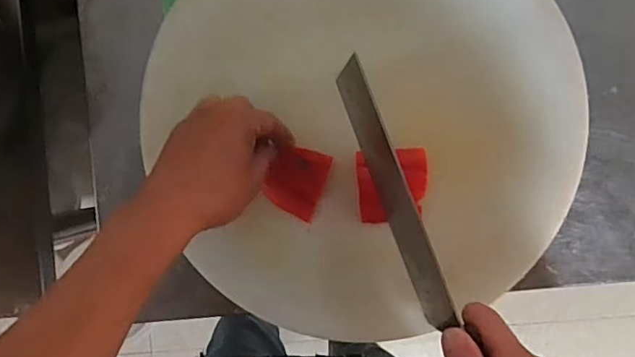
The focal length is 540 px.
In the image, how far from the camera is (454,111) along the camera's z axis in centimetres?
45.2

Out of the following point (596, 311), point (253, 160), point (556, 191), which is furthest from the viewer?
point (596, 311)

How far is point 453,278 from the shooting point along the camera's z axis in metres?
0.45

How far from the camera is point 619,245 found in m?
0.47

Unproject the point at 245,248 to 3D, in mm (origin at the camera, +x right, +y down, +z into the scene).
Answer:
(-60, 59, 448)

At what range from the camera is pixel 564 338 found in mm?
1327

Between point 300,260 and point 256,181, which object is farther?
point 300,260

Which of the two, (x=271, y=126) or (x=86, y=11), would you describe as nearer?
(x=271, y=126)

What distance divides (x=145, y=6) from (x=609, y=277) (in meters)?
0.48

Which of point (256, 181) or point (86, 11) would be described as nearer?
point (256, 181)

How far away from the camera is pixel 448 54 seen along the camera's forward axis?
0.45 m

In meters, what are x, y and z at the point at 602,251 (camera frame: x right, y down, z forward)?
(0.242, 0.062, 0.469)

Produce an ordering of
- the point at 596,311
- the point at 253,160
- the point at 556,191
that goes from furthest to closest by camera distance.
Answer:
the point at 596,311
the point at 556,191
the point at 253,160

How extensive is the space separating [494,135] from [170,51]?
0.922 ft

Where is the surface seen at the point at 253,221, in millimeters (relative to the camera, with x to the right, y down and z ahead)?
(-54, 36, 449)

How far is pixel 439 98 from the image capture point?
455mm

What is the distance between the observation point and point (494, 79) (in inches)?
17.49

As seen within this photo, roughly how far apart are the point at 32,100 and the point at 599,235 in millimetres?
596

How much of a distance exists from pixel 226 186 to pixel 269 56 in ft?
0.49

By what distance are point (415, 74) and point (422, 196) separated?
104 mm

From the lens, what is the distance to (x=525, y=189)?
0.45 m

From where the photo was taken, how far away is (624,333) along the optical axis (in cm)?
131.9

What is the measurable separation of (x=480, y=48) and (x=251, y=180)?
0.720ft
